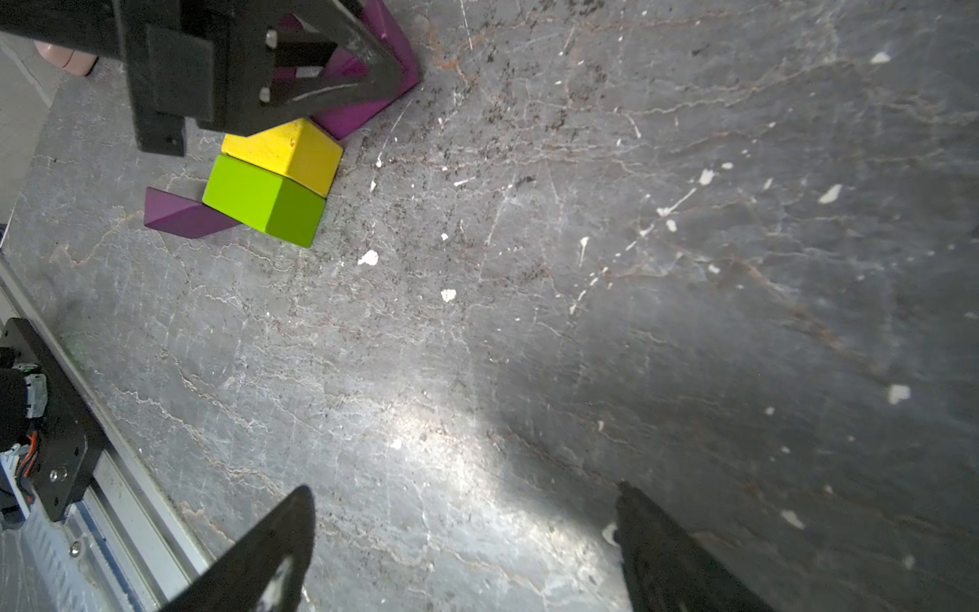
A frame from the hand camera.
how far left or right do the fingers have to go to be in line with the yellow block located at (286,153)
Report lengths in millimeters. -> Left 96 mm.
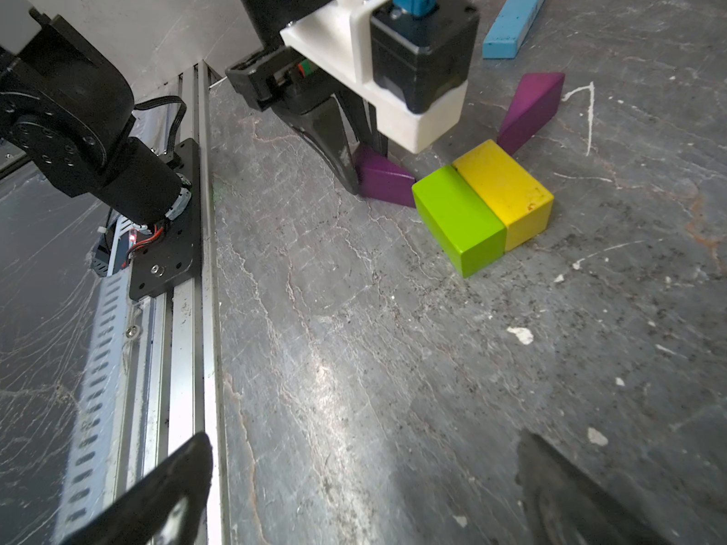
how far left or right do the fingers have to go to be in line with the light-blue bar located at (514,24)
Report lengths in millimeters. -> Right 123 mm.
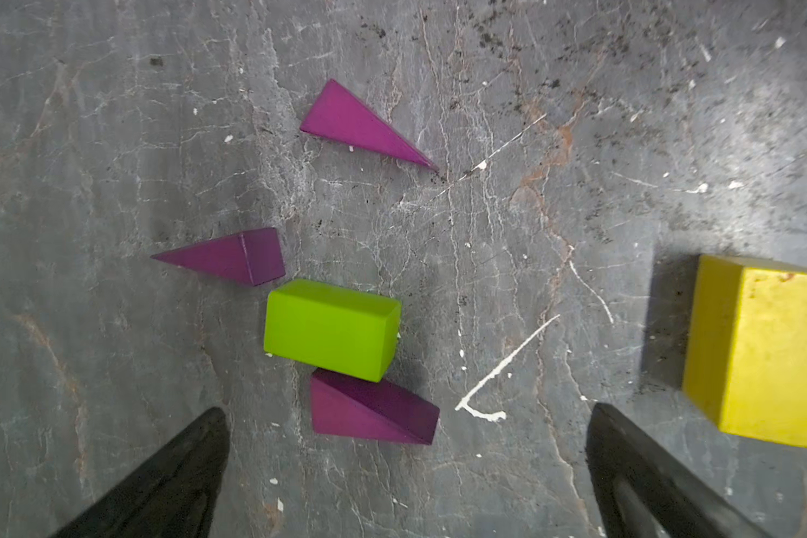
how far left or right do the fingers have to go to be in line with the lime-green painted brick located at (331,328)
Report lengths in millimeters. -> Left 36 mm.
